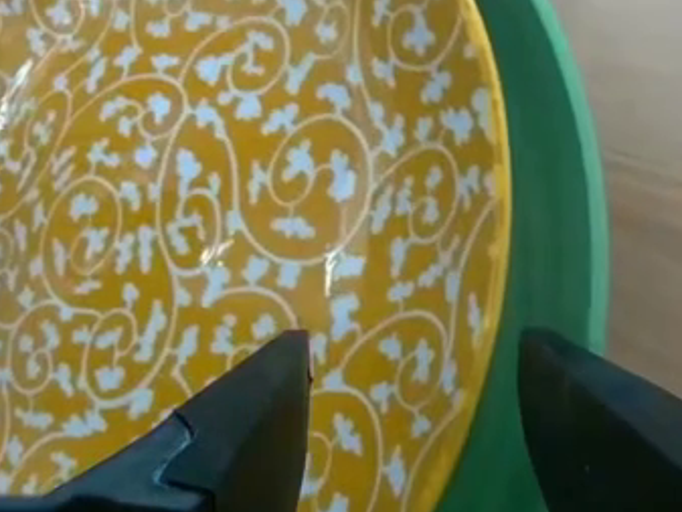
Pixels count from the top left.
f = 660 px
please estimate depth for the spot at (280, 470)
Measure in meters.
Estimated at 0.084 meters.

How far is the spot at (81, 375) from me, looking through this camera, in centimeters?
It's 17.3 centimeters away.

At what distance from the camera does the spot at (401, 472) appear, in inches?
Maybe 4.5 inches.

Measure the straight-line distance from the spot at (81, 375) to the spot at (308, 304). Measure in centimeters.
It's about 7.1 centimeters.

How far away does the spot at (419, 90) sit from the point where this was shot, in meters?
It's 0.127 meters away.

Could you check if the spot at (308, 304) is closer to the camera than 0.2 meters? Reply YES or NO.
YES

